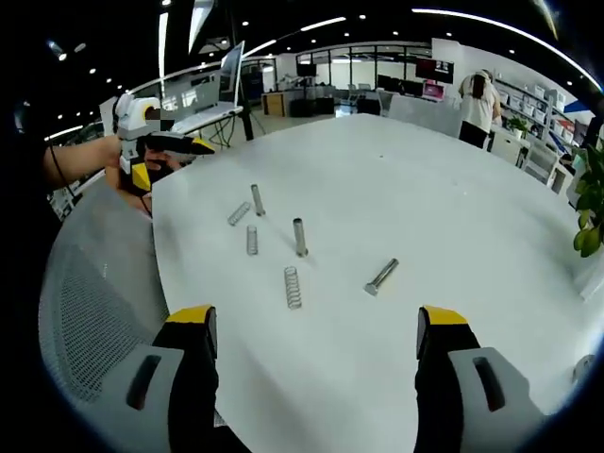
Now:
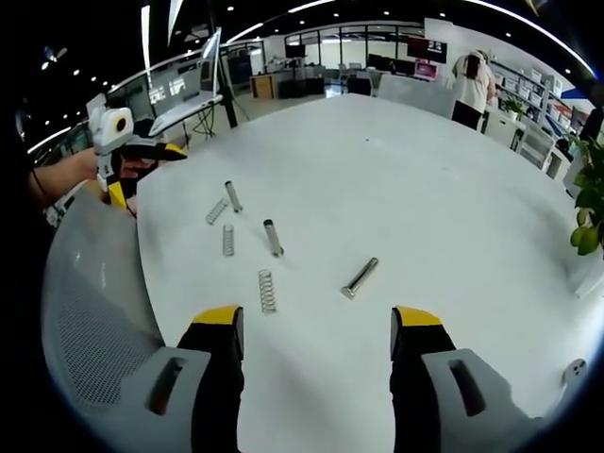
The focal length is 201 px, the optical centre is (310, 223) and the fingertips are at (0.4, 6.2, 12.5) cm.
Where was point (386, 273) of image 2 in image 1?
[406, 273]
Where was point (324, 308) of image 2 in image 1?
[348, 303]
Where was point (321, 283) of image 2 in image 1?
[344, 281]
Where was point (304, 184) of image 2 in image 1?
[324, 193]
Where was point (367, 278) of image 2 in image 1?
[389, 276]
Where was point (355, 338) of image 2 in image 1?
[379, 332]
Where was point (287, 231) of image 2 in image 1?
[310, 234]
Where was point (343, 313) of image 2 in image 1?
[366, 310]
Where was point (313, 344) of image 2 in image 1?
[339, 339]
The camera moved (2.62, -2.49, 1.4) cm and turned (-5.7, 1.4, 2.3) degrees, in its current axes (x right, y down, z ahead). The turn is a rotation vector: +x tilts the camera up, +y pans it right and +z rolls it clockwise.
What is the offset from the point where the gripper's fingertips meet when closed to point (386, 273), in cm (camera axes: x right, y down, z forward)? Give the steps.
In image 1: (406, 273)
Lens distortion: too large to triangulate
Depth ~ 22.4 cm
Right of the camera ~ 9.2 cm
Down from the camera ~ 6.0 cm
Offset = (right, down, depth) - fingertips = (9.2, 6.0, 22.4) - (0.4, 6.2, 12.5) = (8.8, -0.2, 9.9) cm
If I closed now, would that point be between the fingertips? no
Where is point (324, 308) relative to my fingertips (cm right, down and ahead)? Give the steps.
In image 1: (348, 303)
Lens distortion: small
Without the rotation = (348, 303) rotated by (5.7, -1.4, -2.3) degrees = (344, 279)
Shift in y = 279 - 308 = -29 px
Pixels from centre = 279 - 223 = 56 px
Depth = (focal length * move down - pixels from centre * move ahead) / shift = (201 * (-2.49) - 56 * 1.4) / (-29) = (-500.49 - 78.4) / (-29) = -578.89 / (-29) = 20.0 cm
Right of the camera ~ 1.5 cm
Down from the camera ~ 9.0 cm
Offset = (right, down, depth) - fingertips = (1.5, 9.0, 20.0) - (0.4, 6.2, 12.5) = (1.1, 2.8, 7.5) cm
If I closed now, would that point be between the fingertips? no
